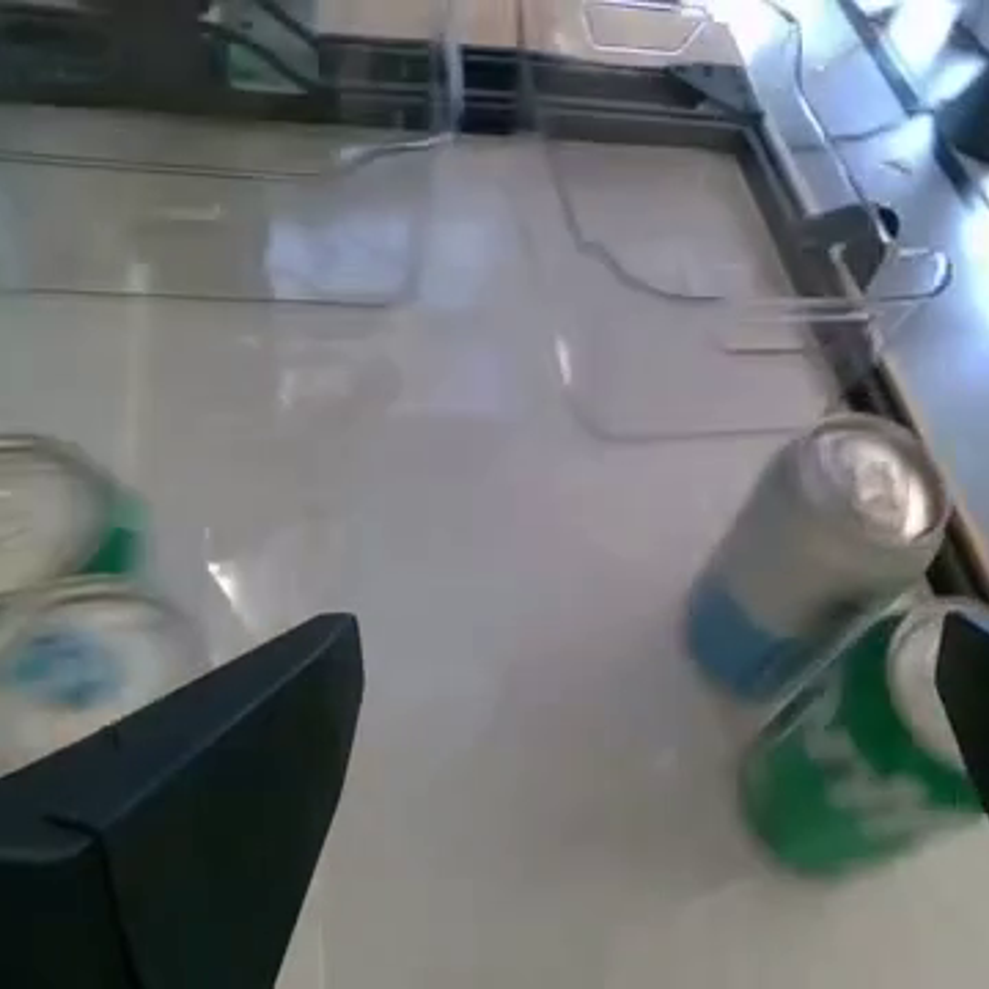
side offset the grey can at (836, 550): Right: 7.5cm.
the green can at (864, 756) separation from fingertips: 18.7cm.
